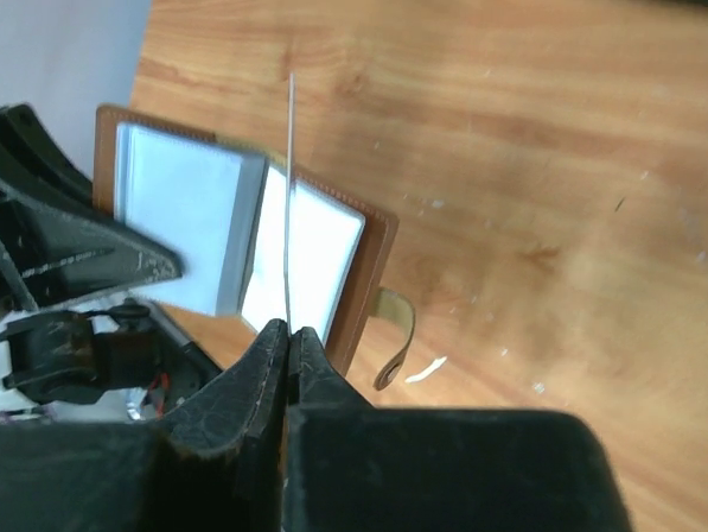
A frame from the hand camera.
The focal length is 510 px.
* **depth of the surface at 386,26:** 37.1 cm.
* **direct distance the surface at 386,26–the thin credit card located at 291,202:** 20.4 cm.
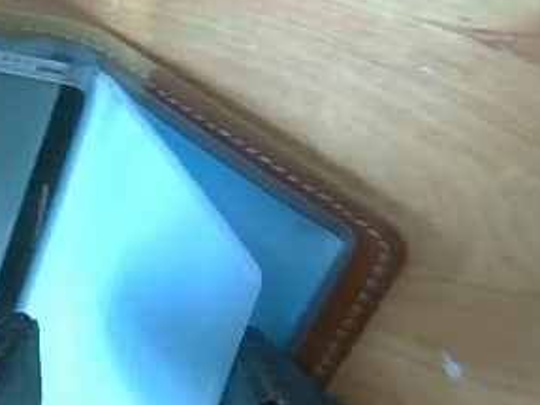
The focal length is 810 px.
* **depth of the pale-blue pocket page located at 155,298:** 14.2 cm.
* **direct distance the surface at 311,138–the pale-blue pocket page located at 155,298:** 3.9 cm.
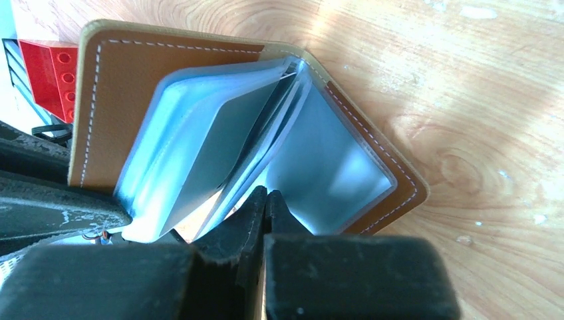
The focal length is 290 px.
* **depth of the fanned grey-blue pockets located at 332,166:** 12.2 cm.
* **direct distance the fanned grey-blue pockets located at 332,166–the silver-grey card located at 212,153:** 5.1 cm.
